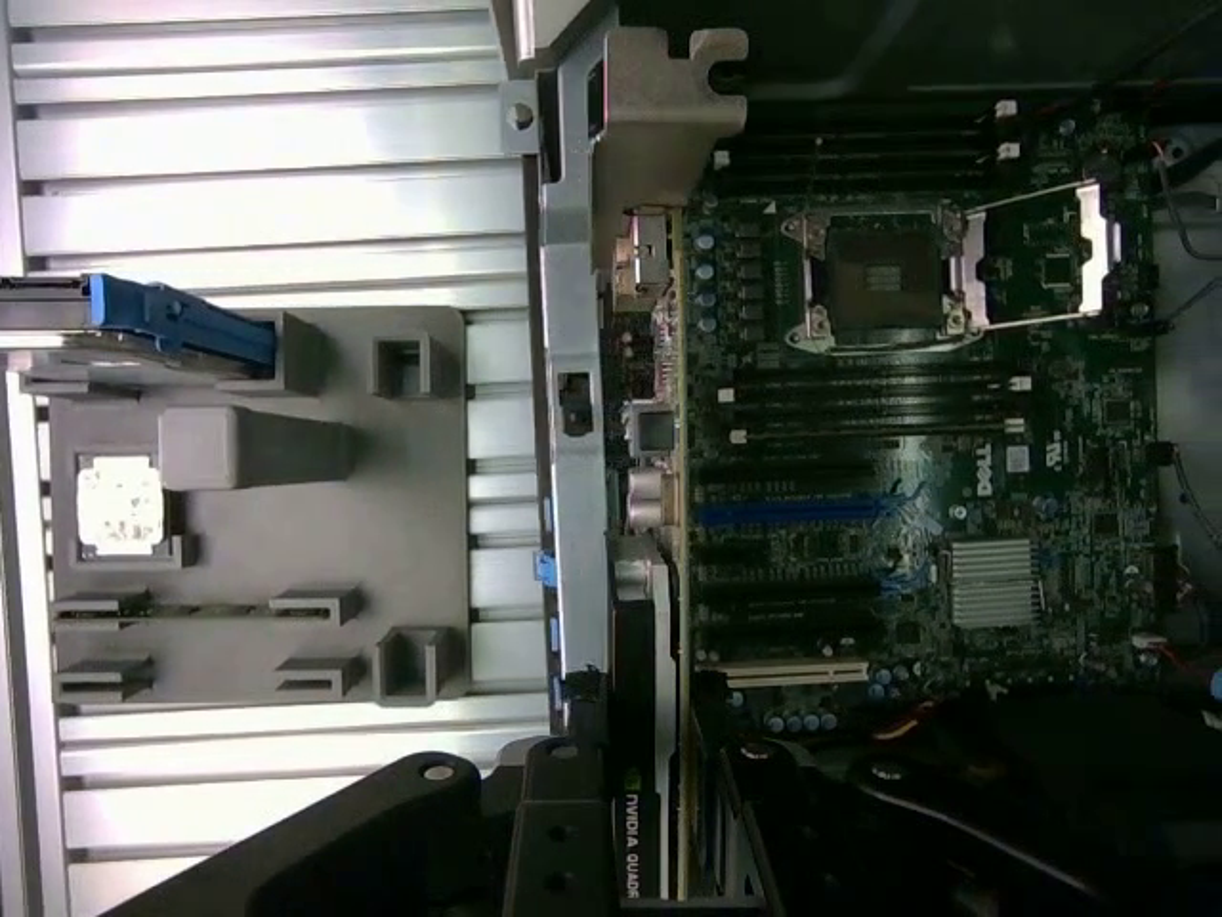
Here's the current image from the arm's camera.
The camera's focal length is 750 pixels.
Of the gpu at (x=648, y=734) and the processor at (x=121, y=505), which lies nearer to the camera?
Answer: the gpu
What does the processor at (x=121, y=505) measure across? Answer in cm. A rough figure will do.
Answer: 4 cm
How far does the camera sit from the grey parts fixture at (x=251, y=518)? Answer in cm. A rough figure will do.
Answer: 40 cm
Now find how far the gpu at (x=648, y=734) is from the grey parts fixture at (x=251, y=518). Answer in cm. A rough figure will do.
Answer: 32 cm
